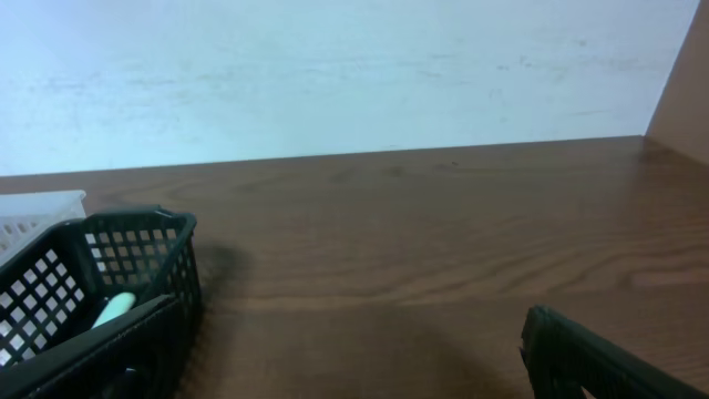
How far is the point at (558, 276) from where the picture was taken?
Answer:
Around 34.7 centimetres.
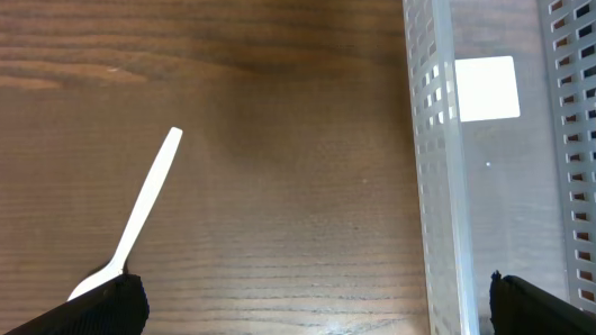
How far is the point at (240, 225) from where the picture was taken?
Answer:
Around 25.8 centimetres.
